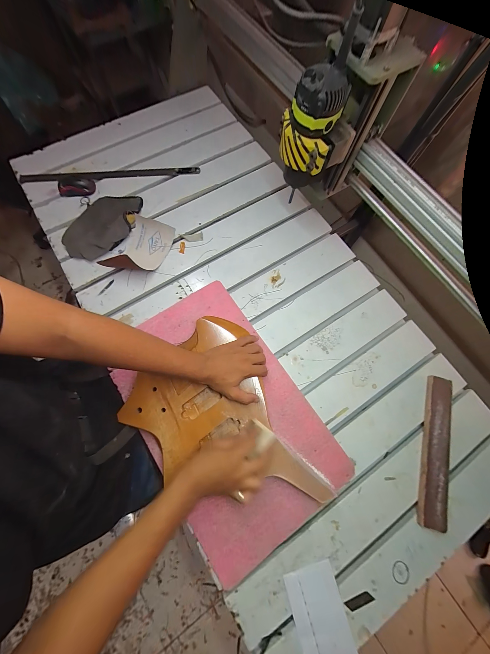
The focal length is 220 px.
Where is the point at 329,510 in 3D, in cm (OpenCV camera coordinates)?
(17.4, 37.9, 45.2)

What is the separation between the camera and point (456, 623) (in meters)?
0.991

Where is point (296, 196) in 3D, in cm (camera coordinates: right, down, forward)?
(14.9, -38.1, 64.0)

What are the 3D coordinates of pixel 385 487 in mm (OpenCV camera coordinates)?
(298, 339, 464)

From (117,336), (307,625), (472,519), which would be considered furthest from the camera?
(472,519)

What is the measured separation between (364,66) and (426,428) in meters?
0.668

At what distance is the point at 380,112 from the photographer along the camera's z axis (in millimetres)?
383

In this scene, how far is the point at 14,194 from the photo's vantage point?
130.9 centimetres

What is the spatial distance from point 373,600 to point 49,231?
1.113m

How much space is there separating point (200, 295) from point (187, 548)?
1274mm

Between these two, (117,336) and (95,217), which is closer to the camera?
(117,336)

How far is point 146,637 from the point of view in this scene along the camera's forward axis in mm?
963

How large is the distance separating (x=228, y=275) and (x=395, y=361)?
467mm

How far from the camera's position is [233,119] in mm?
734

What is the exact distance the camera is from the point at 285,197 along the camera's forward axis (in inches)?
26.13

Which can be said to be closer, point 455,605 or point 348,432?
point 348,432

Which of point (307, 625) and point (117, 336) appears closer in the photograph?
point (117, 336)

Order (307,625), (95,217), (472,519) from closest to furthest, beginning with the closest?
(307,625), (472,519), (95,217)

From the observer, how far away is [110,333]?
0.974ft

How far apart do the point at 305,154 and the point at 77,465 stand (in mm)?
624

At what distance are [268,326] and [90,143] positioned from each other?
2.736 ft

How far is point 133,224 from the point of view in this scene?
0.616 meters

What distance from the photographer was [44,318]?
24.0cm
